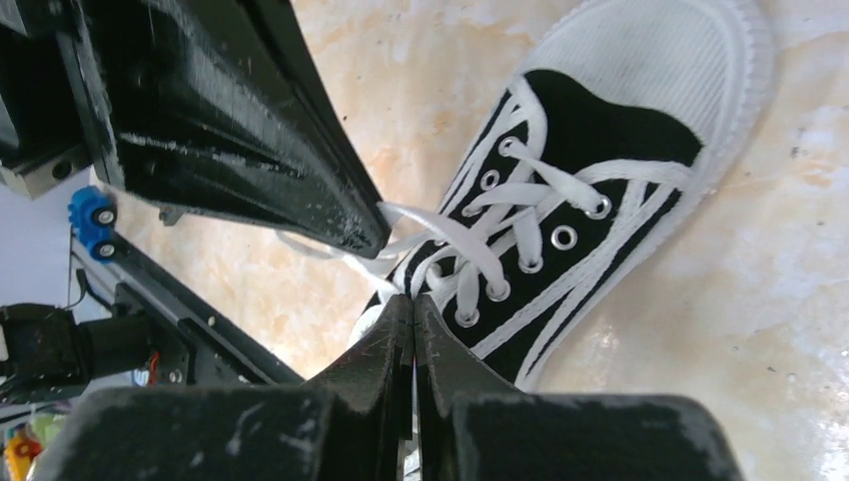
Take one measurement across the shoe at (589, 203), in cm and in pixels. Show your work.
True size: about 8.3 cm
Edge pixels: (491, 114), (647, 256)
Size in the image = sqrt((647 - 491)^2 + (256 - 114)^2) = 211 px
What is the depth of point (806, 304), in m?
0.156
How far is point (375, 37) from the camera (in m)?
0.274
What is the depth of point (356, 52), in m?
0.284
